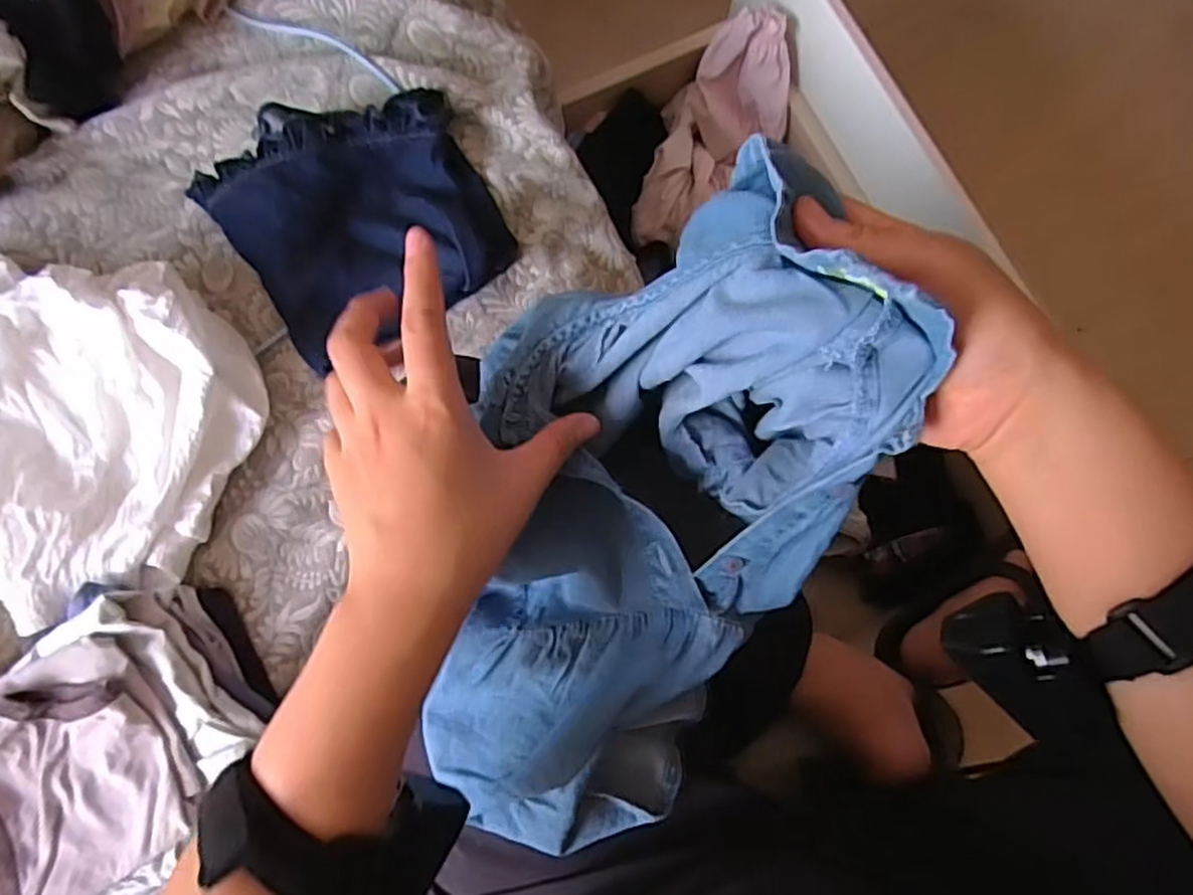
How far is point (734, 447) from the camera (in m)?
0.31
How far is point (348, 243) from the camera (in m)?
0.56
